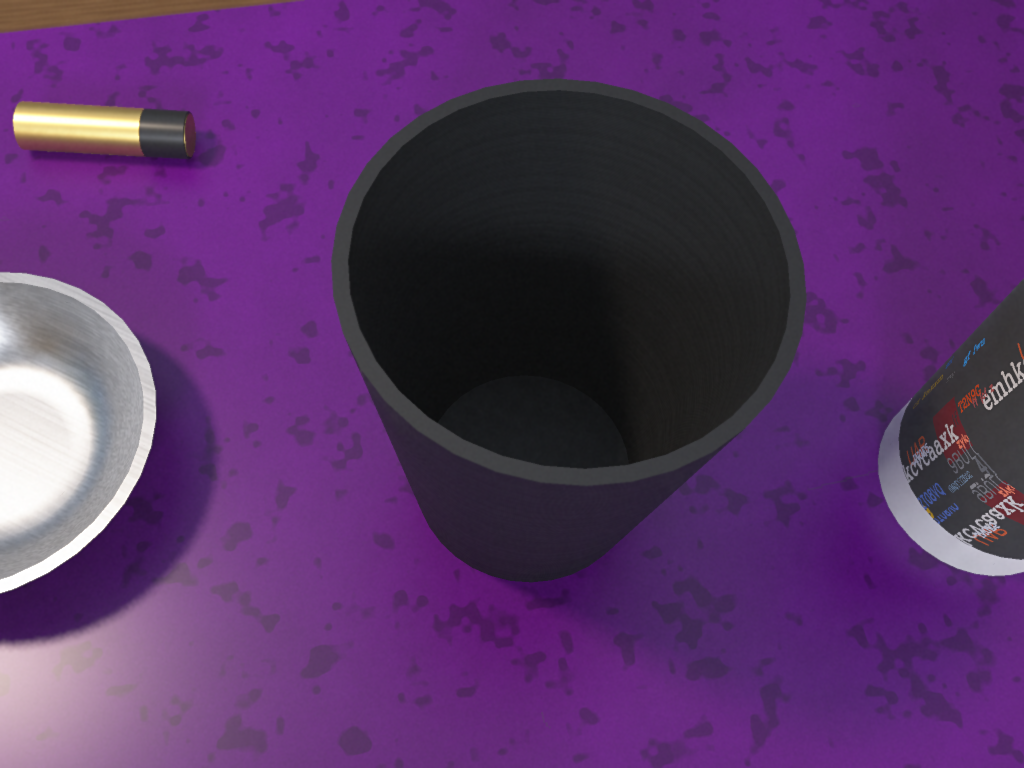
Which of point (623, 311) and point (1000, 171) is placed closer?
point (623, 311)

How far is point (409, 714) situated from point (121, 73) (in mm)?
221

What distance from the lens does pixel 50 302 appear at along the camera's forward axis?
0.923ft

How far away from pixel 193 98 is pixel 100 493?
0.14m

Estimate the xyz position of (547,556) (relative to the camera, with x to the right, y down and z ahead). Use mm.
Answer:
(8, 39, 239)

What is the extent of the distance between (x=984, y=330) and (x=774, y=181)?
0.361 ft

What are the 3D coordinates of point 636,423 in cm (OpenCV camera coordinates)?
(3.3, 1.0, 28.0)

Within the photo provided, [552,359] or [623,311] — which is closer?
[623,311]

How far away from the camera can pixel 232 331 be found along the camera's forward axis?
0.30 meters

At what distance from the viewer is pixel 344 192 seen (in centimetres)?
32.6

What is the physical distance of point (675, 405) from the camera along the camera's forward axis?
25.4 cm

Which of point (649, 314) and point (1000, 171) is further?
point (1000, 171)

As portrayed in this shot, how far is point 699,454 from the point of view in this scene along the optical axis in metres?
0.18

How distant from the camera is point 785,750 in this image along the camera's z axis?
261mm

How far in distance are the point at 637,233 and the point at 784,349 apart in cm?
6.1

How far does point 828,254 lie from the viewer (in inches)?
12.89

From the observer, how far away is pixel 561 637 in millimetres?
270
